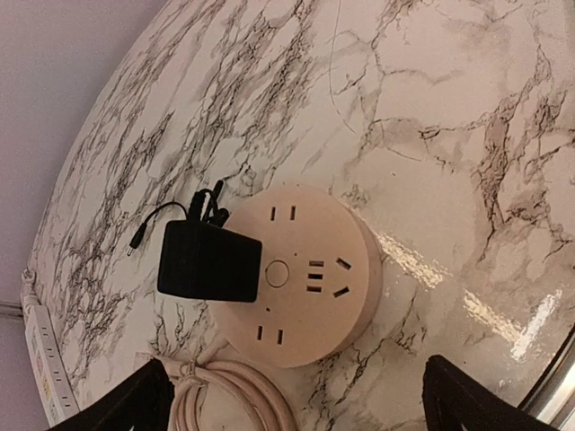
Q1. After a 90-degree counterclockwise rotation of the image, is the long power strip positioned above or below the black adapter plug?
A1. Below

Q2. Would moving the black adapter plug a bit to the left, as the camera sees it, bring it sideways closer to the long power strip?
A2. Yes

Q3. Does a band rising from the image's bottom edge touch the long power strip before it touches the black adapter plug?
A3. Yes

